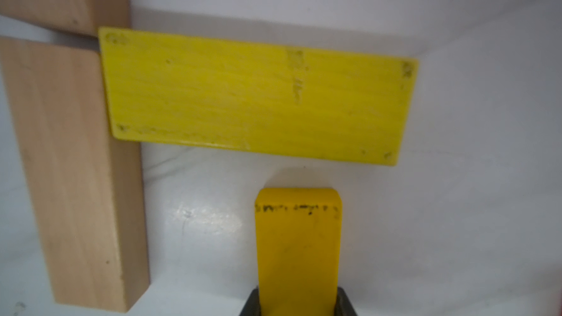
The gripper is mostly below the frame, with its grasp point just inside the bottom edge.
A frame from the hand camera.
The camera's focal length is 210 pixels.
Prompt: I need to center on the yellow bar seen at [259, 95]. Shift left or right?
Response: left

Prompt: For the hand to aim right at the yellow bar seen at [259, 95], up or down according to its camera?
Response: up

